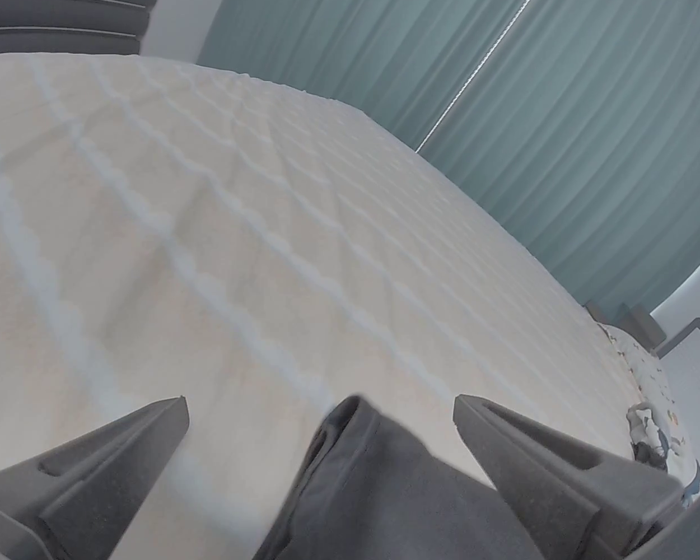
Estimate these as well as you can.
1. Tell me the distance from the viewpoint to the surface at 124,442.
I'd estimate 56 millimetres.
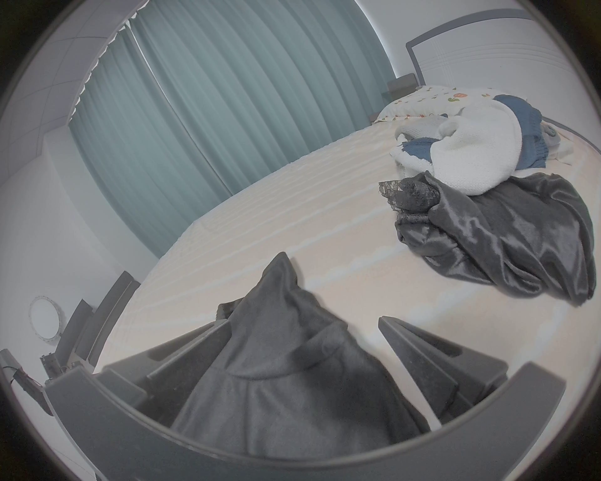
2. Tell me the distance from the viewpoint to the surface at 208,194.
I'd estimate 1344 millimetres.
